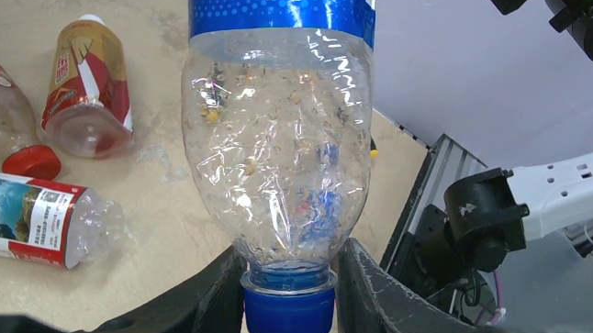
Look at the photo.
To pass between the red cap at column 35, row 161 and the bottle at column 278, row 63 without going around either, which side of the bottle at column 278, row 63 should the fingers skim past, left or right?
left
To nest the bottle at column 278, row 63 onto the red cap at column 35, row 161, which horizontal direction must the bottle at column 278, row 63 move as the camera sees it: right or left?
left
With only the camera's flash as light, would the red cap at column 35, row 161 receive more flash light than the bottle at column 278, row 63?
no
